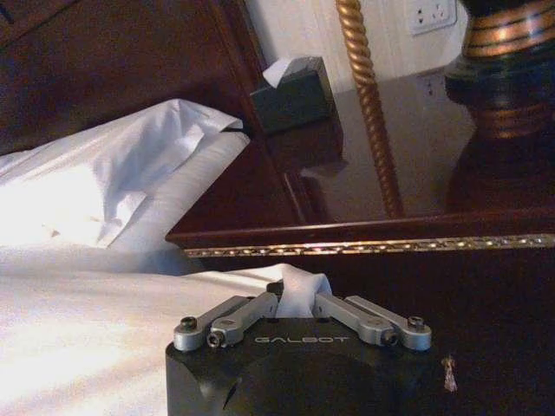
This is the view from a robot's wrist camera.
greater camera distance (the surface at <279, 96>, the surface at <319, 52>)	surface at <319, 52>
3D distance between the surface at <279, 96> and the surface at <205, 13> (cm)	26
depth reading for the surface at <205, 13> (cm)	71
